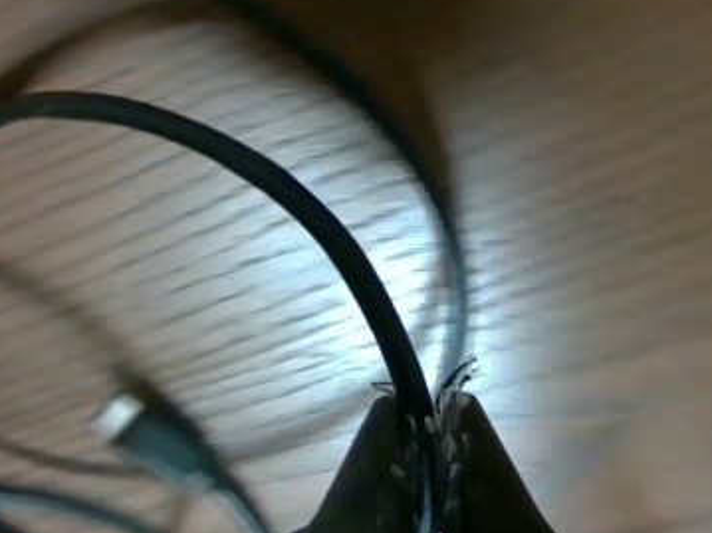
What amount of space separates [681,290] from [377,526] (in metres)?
0.107

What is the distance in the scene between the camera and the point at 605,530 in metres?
0.183

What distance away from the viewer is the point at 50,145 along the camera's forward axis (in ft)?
0.421

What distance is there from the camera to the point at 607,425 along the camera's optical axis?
0.532 feet

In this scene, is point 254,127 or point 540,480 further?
point 540,480

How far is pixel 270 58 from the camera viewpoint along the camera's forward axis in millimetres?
118

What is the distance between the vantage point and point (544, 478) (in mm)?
172

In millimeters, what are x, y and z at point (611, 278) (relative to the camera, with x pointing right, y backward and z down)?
(57, -140, 3)

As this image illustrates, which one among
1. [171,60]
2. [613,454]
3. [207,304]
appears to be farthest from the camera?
[613,454]

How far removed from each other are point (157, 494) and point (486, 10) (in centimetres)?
14.5

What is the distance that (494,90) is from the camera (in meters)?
0.119

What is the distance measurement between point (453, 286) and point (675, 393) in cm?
6.6

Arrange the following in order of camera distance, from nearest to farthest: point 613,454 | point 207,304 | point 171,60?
point 171,60 → point 207,304 → point 613,454

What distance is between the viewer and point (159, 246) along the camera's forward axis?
0.456 feet

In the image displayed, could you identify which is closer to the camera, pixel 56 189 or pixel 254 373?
pixel 56 189

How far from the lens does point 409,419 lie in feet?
0.297

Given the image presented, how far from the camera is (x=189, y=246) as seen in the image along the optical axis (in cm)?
13.9

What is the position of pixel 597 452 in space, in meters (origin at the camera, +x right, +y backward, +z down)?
(0.064, -0.167, 0.049)

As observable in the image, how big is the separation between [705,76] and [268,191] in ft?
0.288

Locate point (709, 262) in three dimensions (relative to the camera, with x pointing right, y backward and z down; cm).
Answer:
(7.9, -13.7, -0.1)

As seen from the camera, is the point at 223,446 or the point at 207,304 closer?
the point at 207,304

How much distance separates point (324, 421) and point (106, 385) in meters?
0.052

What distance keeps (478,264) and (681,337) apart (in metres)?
0.054
